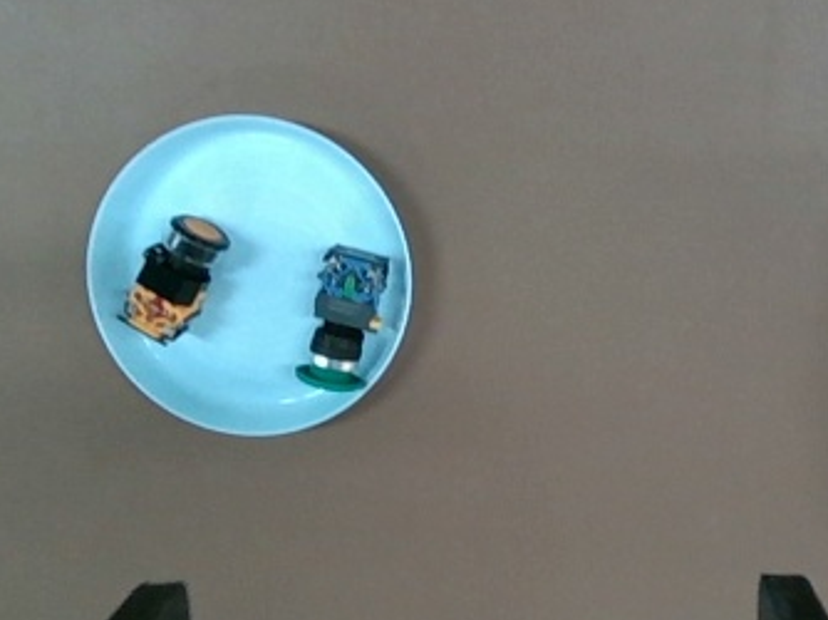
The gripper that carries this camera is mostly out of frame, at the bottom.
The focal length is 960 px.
> I want to know the distance between the gripper fingertips and the blue plate @ <276, 184>.
about 42.3 cm
